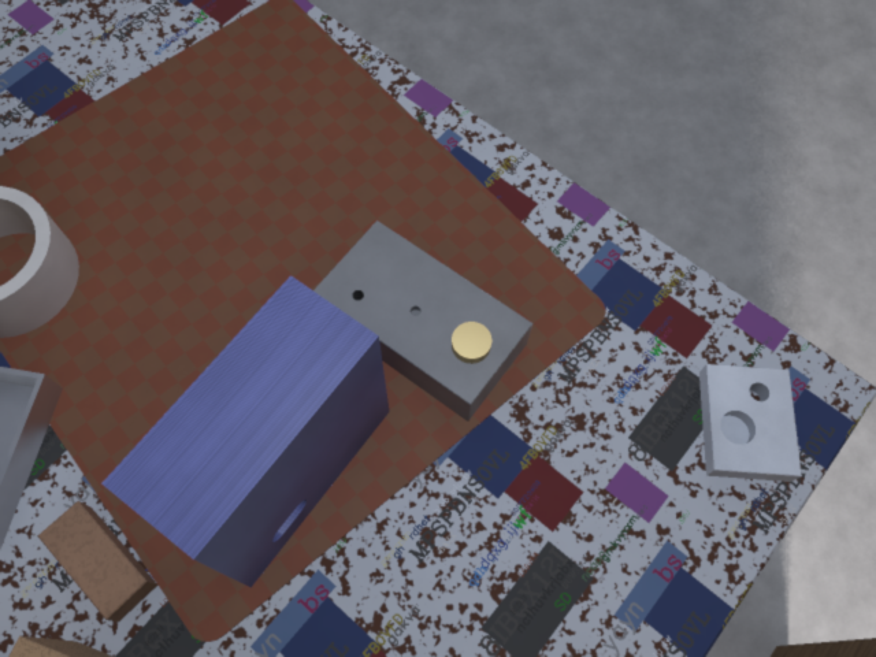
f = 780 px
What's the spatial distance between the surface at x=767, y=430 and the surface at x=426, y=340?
0.233 m
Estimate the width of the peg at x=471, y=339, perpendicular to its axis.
0.026 m
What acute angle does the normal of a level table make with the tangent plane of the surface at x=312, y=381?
90 deg
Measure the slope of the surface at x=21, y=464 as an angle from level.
90 deg
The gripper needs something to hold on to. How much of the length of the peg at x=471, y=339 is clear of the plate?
0.009 m
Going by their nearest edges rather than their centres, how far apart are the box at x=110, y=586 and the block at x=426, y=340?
0.195 m
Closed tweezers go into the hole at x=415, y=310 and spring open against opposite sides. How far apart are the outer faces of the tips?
0.007 m
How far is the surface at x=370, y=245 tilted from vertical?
90 deg
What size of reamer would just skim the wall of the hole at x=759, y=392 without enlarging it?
0.014 m
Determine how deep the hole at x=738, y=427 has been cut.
0.012 m
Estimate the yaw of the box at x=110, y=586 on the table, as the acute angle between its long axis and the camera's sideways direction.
44 deg
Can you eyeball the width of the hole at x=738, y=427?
0.023 m
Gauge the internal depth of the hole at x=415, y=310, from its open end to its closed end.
0.006 m
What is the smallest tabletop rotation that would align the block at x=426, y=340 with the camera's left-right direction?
37 deg
